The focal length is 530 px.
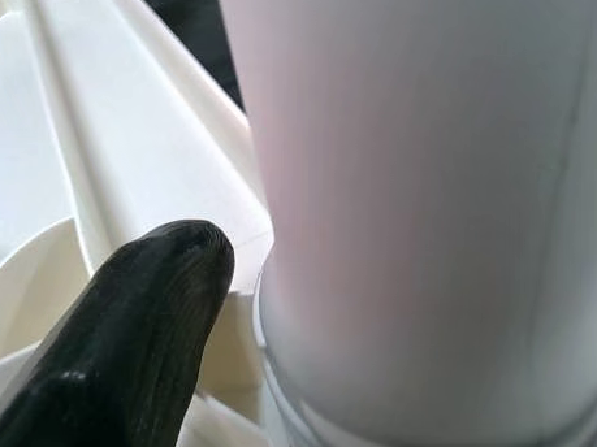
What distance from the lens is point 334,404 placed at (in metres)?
0.063

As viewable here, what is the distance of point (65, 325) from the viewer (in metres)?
0.065

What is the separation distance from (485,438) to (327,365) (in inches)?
0.76

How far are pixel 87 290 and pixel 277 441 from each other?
0.037 m

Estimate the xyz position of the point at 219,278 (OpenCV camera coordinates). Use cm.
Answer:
(-1.4, 0.9, 9.2)

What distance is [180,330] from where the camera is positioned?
0.245 ft

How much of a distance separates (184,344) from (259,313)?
11mm

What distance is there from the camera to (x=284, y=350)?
0.068m

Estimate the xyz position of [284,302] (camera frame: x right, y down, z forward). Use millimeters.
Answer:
(-2, 9, 65)

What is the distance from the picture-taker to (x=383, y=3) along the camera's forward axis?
0.040m

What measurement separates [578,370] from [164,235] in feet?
0.196

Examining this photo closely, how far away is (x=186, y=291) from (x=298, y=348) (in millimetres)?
22

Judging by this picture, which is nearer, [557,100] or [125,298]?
[557,100]

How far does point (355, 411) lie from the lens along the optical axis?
6.2 cm

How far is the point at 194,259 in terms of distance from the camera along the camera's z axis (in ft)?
0.268

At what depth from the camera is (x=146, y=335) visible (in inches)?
2.62

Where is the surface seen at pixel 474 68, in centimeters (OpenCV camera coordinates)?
(1.5, -1.3, 4.2)

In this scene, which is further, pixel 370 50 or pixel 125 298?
pixel 125 298

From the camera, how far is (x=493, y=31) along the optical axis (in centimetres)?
4.1

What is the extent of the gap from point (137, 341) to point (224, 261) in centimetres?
3.2

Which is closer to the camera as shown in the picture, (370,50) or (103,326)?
(370,50)
